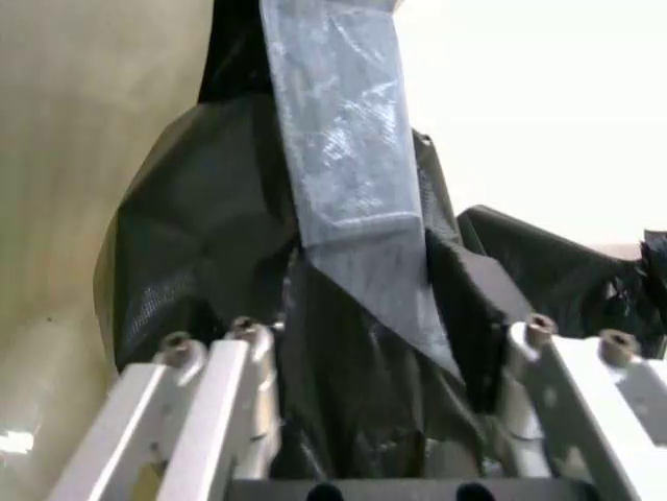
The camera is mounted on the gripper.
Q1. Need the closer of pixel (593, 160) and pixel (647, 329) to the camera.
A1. Pixel (647, 329).

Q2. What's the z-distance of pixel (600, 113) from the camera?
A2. 42.7 cm.

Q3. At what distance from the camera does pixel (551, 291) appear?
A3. 37.9 cm.

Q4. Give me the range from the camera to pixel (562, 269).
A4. 37.9 cm.

